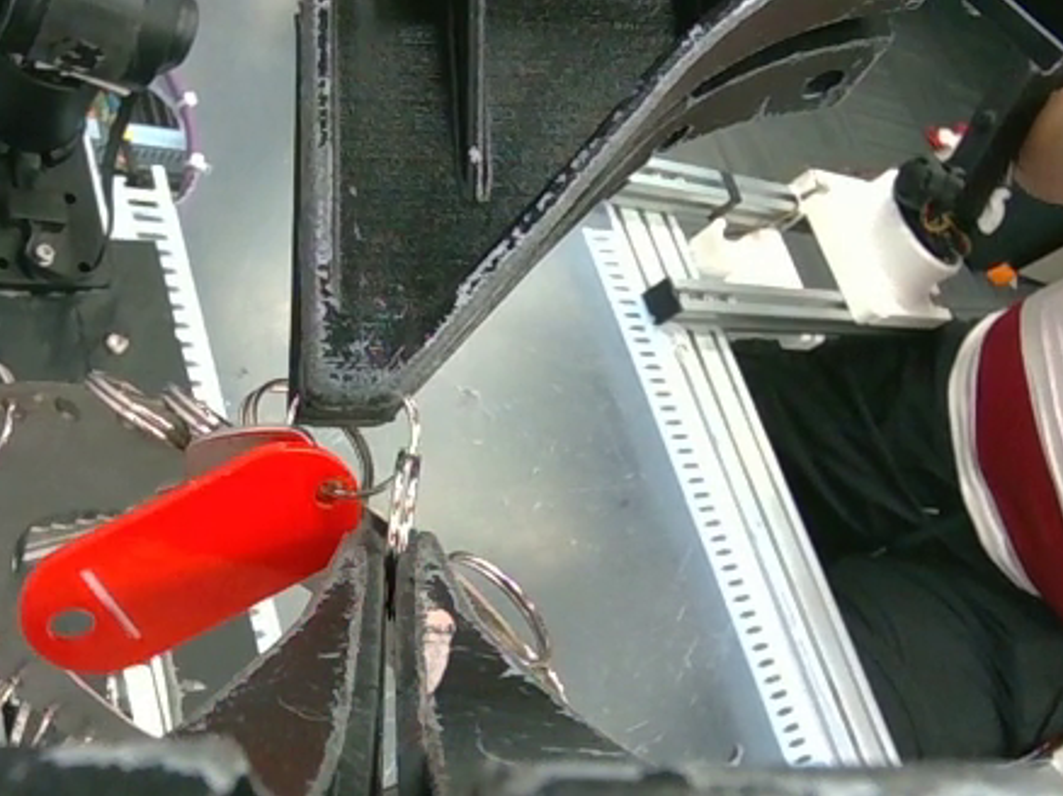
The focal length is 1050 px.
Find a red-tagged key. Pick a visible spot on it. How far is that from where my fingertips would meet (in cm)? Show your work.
Where the fingertips would meet: pixel (389, 552), depth ≈ 14.9 cm
Red-tagged key: pixel (239, 532), depth ≈ 14.6 cm
Forward = object depth - fingertip depth = 14.6 - 14.9 = -0.3 cm
Right of the fingertips ≈ -2.1 cm
Down from the fingertips ≈ -0.3 cm
Total distance = √(forward² + right² + down²) = √((-0.3)² + (-2.1)² + (-0.3)²) = 2.1 cm
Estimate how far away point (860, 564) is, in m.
0.903
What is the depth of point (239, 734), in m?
0.079
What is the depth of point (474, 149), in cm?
14.7
